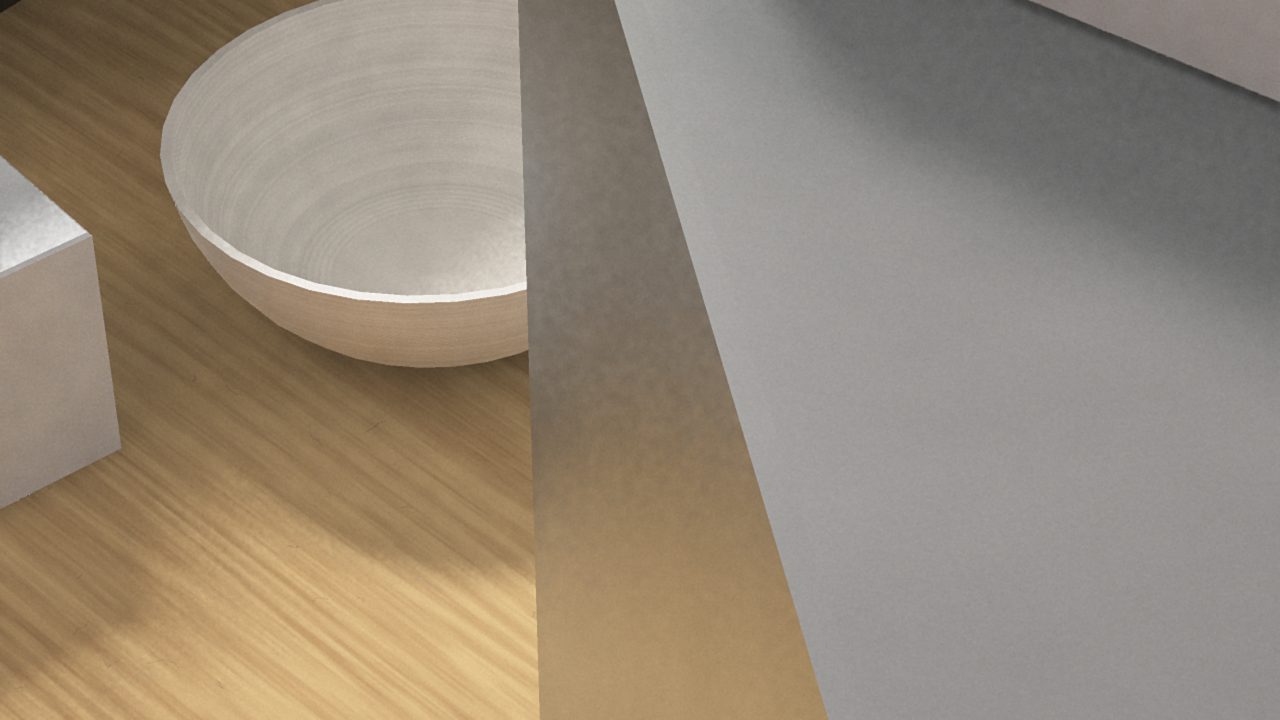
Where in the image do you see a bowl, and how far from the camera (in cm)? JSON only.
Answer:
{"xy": [364, 176], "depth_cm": 96.1}

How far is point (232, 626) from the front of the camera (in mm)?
833

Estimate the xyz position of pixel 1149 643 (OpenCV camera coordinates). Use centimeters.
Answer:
(5.8, 3.2, 37.3)

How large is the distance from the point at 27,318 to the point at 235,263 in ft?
0.191

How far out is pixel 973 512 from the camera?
0.389m

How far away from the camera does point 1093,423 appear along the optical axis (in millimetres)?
401

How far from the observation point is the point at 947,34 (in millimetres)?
465

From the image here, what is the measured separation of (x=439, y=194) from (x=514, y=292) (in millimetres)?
118

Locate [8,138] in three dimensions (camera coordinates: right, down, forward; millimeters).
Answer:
(-190, -67, 992)

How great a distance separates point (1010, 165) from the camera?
0.442 meters

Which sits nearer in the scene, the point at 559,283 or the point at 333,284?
the point at 559,283

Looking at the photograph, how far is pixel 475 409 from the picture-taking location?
897mm

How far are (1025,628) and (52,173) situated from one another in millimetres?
648

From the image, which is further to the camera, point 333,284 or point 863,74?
point 333,284

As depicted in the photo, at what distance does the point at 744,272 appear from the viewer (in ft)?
1.391

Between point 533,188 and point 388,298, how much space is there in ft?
0.794

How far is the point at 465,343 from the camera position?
866 millimetres

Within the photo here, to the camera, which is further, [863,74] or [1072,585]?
[863,74]
